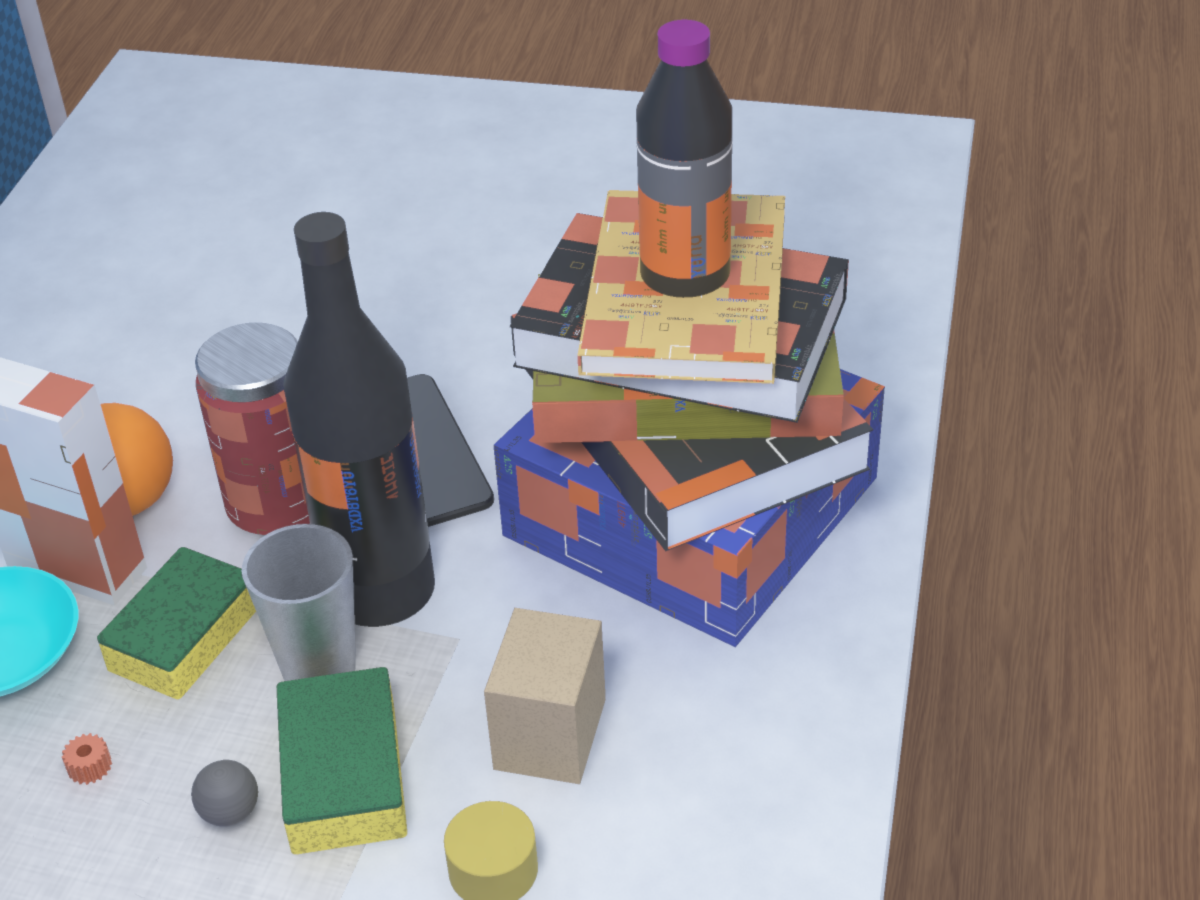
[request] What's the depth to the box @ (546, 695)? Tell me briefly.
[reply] The camera sees the box @ (546, 695) at a depth of 43.4 inches.
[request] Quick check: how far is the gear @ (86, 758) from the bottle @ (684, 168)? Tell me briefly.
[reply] Between the gear @ (86, 758) and the bottle @ (684, 168), the distance is 20.3 inches.
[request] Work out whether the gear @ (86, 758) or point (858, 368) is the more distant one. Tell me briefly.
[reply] Between the gear @ (86, 758) and point (858, 368), the object deeper in the scene is point (858, 368).
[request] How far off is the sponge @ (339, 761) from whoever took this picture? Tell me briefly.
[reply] Relative to the camera, the sponge @ (339, 761) sits at a depth of 44.1 inches.
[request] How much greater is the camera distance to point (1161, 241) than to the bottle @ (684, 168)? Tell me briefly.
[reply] Measured from the camera, point (1161, 241) sits behind the bottle @ (684, 168) by 57.0 inches.
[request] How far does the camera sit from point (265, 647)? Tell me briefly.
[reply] The camera is separated from point (265, 647) by 48.8 inches.
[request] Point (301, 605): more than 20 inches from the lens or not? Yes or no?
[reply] yes
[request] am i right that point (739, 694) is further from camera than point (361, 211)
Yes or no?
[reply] no
